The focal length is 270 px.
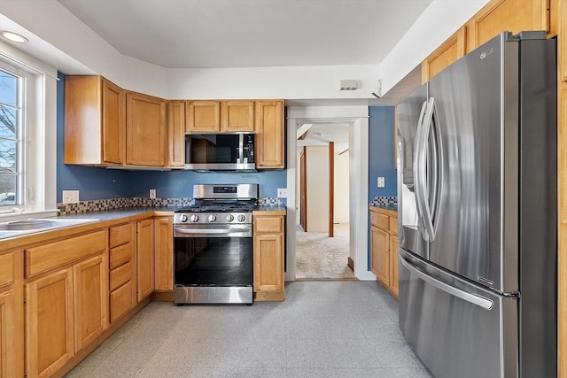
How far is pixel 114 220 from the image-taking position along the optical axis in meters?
2.08

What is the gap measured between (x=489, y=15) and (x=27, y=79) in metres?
3.13

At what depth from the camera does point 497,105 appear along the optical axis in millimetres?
1101

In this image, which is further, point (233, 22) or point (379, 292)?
point (379, 292)

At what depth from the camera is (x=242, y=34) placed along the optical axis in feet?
7.70

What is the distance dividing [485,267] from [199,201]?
2.82 meters

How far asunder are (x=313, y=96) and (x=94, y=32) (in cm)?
207

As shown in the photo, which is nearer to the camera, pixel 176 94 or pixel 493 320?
pixel 493 320

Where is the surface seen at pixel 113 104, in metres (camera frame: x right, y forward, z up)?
(-1.61, 2.56, 0.81)

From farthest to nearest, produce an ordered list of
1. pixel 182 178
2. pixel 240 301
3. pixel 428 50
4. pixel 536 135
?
pixel 182 178
pixel 240 301
pixel 428 50
pixel 536 135

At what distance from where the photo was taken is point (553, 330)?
1066 mm

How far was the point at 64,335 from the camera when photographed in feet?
5.24

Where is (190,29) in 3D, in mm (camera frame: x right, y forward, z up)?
(-779, 2277, 1342)

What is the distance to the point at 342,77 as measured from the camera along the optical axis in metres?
2.98

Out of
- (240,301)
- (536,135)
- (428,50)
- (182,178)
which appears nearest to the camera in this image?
(536,135)

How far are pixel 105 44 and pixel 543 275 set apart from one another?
3414 mm

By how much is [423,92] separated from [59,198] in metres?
2.90

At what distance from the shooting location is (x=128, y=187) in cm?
325

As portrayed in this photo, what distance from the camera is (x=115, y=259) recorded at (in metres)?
2.11

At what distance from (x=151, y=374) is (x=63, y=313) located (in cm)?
64

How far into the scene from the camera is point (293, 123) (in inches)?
129

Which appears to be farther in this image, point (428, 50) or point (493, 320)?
point (428, 50)

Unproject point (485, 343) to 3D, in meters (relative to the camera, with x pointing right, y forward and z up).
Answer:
(0.87, 1.16, -0.67)
